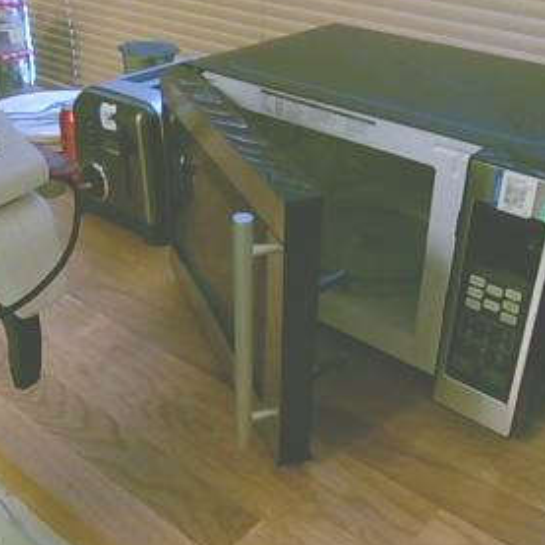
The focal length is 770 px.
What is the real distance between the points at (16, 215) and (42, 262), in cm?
3.5
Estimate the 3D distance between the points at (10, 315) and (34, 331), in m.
0.03
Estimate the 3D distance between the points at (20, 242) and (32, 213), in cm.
2.0
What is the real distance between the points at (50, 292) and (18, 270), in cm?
3.0
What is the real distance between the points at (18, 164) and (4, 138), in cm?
2.7
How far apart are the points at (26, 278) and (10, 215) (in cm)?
4.1
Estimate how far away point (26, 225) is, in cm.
48.5
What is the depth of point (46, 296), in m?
0.51
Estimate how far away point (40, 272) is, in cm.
49.8
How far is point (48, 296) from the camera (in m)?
0.51
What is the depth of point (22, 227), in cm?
48.3
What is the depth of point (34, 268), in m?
0.49
